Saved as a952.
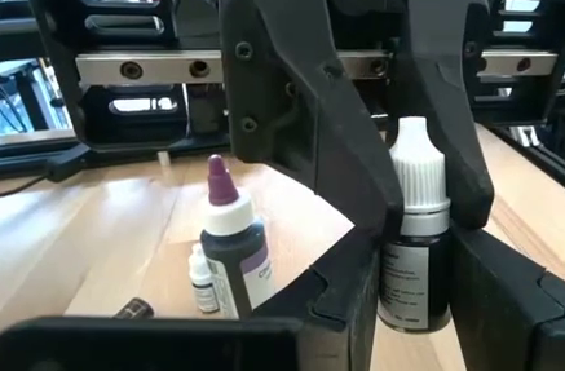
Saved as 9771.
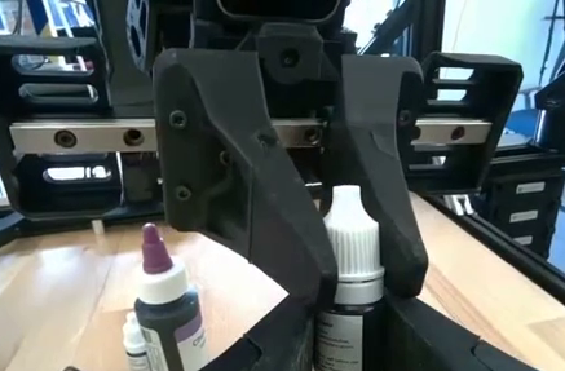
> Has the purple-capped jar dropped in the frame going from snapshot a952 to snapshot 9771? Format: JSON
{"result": "yes"}
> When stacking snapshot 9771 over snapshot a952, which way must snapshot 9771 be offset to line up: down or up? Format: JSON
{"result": "up"}
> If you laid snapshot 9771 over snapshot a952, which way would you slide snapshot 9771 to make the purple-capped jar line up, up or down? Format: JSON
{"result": "up"}
